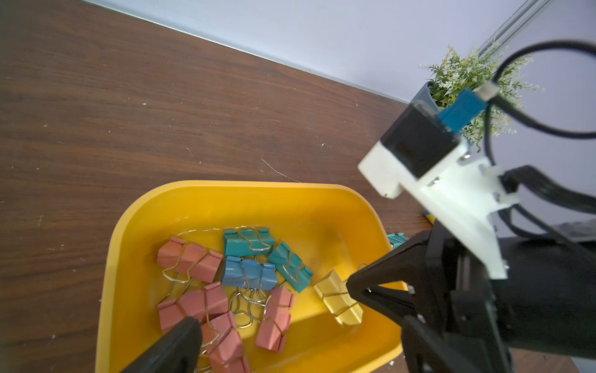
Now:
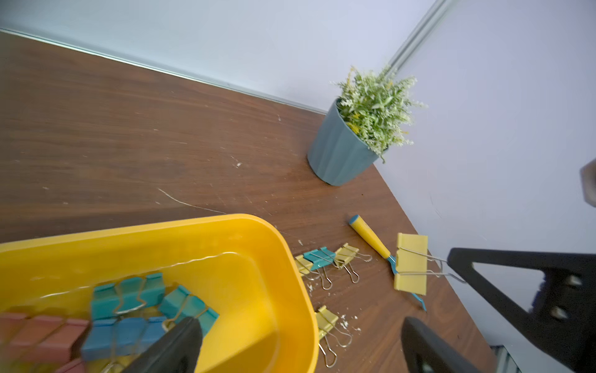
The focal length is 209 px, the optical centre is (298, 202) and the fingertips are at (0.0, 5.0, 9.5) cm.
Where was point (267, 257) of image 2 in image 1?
[356, 230]
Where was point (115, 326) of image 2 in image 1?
[241, 264]
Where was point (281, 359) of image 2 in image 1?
[365, 325]
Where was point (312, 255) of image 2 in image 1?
[391, 239]
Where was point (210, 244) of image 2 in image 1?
[308, 211]
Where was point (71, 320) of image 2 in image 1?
[212, 252]
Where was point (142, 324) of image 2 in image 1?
[259, 267]
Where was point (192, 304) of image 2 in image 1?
[293, 259]
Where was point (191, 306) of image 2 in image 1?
[293, 261]
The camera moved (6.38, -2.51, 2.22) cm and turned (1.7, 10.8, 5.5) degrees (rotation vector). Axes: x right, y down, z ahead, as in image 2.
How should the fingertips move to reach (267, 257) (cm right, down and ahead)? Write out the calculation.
In image 1: (356, 230)
Lens distortion: small
Without the rotation = (356, 230) rotated by (-1.7, -10.8, -5.5) degrees = (318, 232)
Disparity in x = 318 - 267 = 51 px
Pixels from centre = 318 - 298 = 20 px
Depth = (focal length × move right - pixels from centre × move ahead) / disparity = (209 × 6.38 - 20 × 2.22) / 51 = (1333.42 - 44.4) / 51 = 1289.02 / 51 = 25.3 cm
Right of the camera ≈ -3.7 cm
Down from the camera ≈ 6.2 cm
From the fingertips = (right, down, depth) - fingertips = (-3.7, 6.2, 25.3) - (0.0, 5.0, 9.5) = (-3.7, 1.2, 15.8) cm
Between the fingers? no
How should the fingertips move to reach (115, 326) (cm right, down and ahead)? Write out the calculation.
In image 1: (241, 264)
Lens distortion: small
Without the rotation = (241, 264) rotated by (-1.7, -10.8, -5.5) degrees = (202, 283)
Disparity in x = 202 - 115 = 87 px
Pixels from centre = 202 - 298 = -96 px
Depth = (focal length × move right - pixels from centre × move ahead) / disparity = (209 × 6.38 - (-96) × 2.22) / 87 = (1333.42 - (-213.12)) / 87 = 1546.54 / 87 = 17.8 cm
Right of the camera ≈ -15.7 cm
Down from the camera ≈ 9.9 cm
From the fingertips = (right, down, depth) - fingertips = (-15.7, 9.9, 17.8) - (0.0, 5.0, 9.5) = (-15.7, 4.9, 8.3) cm
Between the fingers? no
